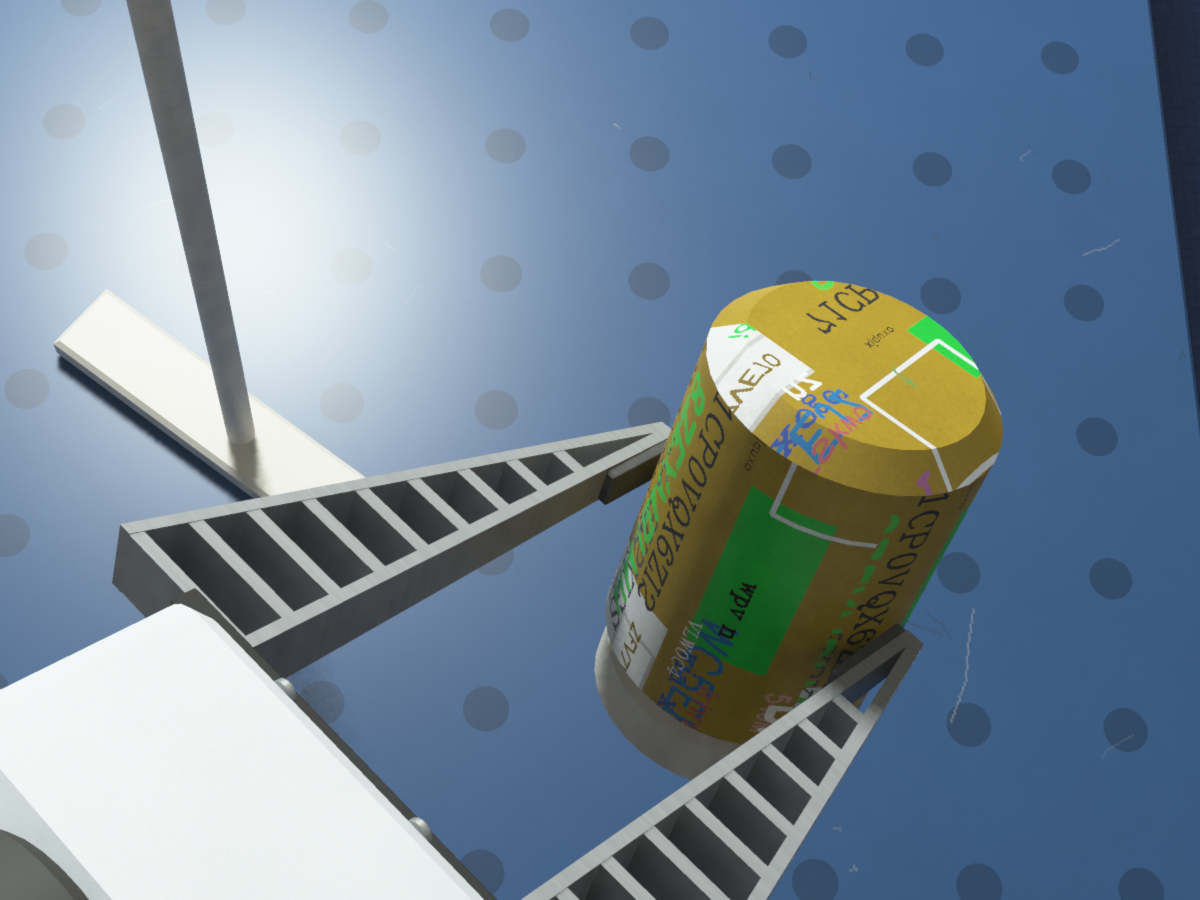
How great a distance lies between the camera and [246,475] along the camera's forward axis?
2.365ft

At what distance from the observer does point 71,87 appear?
0.793m

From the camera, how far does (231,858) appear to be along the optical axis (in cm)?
28.8

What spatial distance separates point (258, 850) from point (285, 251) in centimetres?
50.7

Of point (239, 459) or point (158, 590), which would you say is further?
point (239, 459)

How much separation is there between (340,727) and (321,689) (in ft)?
0.052

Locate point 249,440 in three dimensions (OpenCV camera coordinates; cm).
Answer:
(-13.1, -0.4, 72.5)

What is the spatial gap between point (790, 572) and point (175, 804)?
130mm

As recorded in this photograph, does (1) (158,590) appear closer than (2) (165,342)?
Yes

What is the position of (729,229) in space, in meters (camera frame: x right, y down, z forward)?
(0.053, -0.090, 0.793)

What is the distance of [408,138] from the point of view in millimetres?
797

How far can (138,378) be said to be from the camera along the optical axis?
73.2 cm

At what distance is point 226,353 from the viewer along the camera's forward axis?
0.653 metres

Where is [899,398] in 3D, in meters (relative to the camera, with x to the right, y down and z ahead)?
(0.057, -0.010, 0.367)

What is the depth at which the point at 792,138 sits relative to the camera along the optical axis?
2.667ft

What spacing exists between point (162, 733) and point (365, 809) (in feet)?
0.111

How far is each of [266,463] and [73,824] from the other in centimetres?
44.3

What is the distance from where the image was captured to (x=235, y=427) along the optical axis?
710 millimetres

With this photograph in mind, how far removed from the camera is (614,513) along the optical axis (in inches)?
29.14

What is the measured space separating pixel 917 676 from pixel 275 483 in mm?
251
